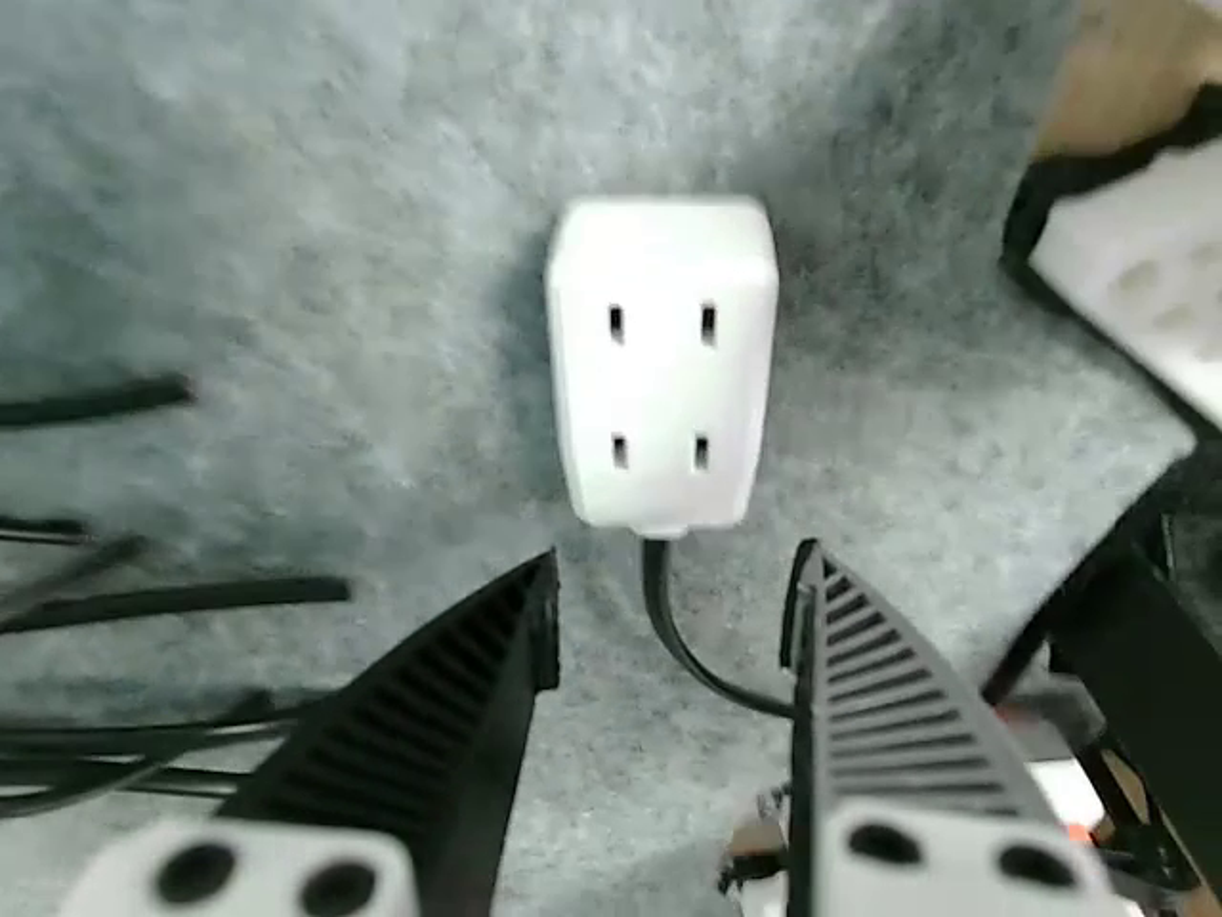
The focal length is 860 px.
the white socket block physical width (cm) ... 3.0
the white socket block measured length (cm) ... 5.4
the white socket block distance from lens (cm) ... 11.8
